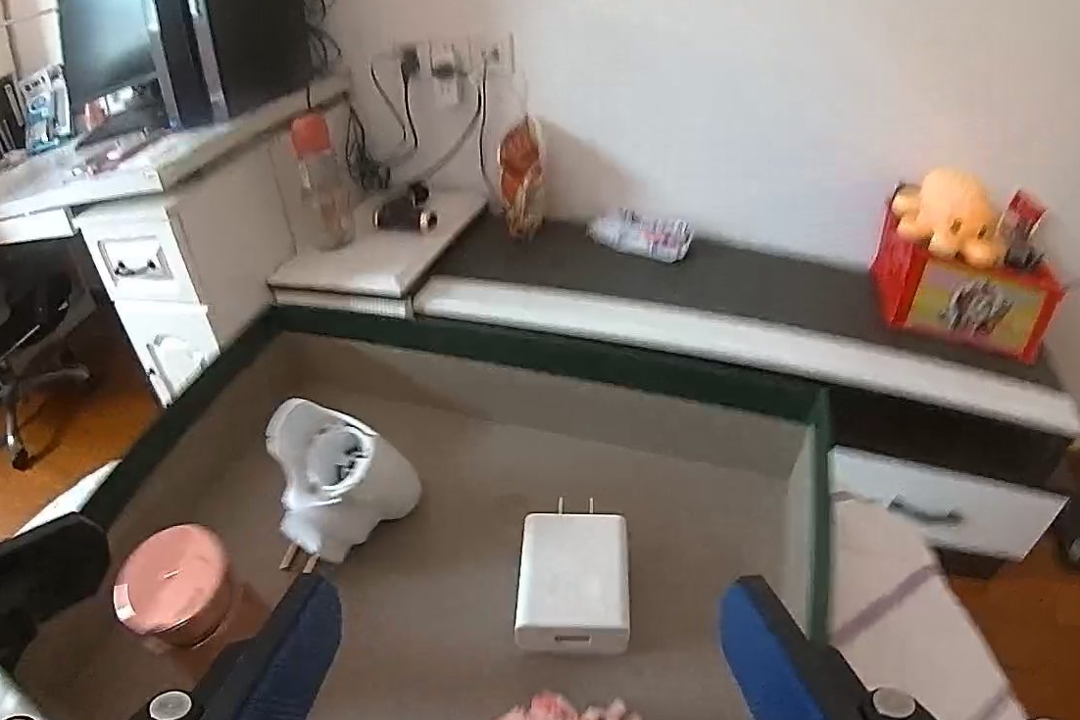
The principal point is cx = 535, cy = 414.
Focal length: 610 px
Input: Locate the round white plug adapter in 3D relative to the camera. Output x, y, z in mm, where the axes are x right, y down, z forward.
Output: (-76, 20, 236)
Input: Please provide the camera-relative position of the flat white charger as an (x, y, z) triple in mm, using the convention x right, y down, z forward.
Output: (17, 55, 211)
